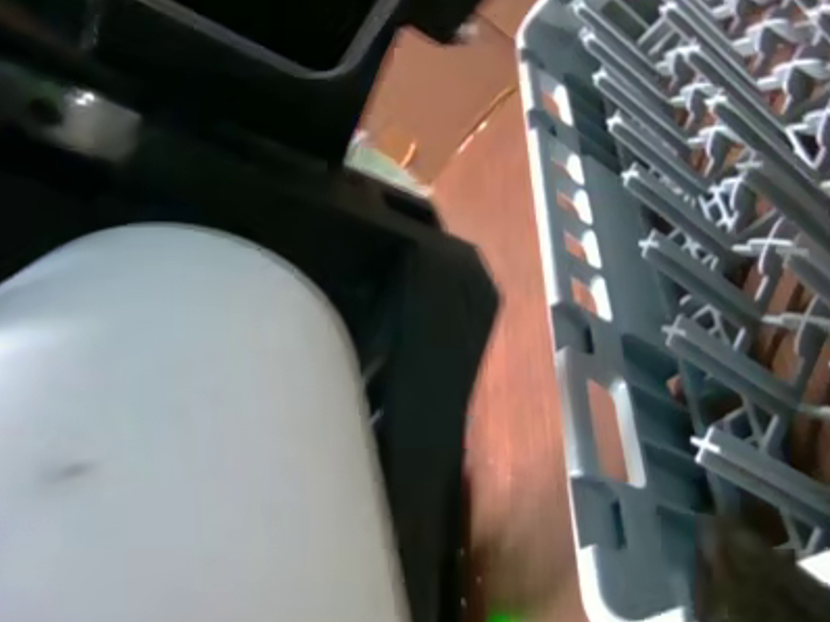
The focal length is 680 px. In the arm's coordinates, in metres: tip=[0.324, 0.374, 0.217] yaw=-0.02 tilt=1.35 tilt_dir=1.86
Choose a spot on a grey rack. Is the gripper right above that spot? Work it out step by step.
Grey rack: at (783, 94)
Where the gripper would land: (453, 569)
Gap right in the image ≈ 0.032 m
Gap up in the image ≈ 0.328 m
Image right, in the arm's axes = (cos(yaw), sin(yaw)) = (cos(-0.02), sin(-0.02)) = (1.000, -0.020)
Image up, in the arm's axes = (-sin(yaw), cos(yaw)) = (0.020, 1.000)
Move = gap right * image right + gap up * image up = 0.032 * (1.000, -0.020) + 0.328 * (0.020, 1.000) = (0.039, 0.327) m
Target = tip + move = (0.324, 0.374) + (0.039, 0.327) = (0.363, 0.701) m
Distance to move = sqrt(0.039^2 + 0.327^2) = 0.329 m
Lined up (within 0.02 m)? 0.329 >= 0.02, so no
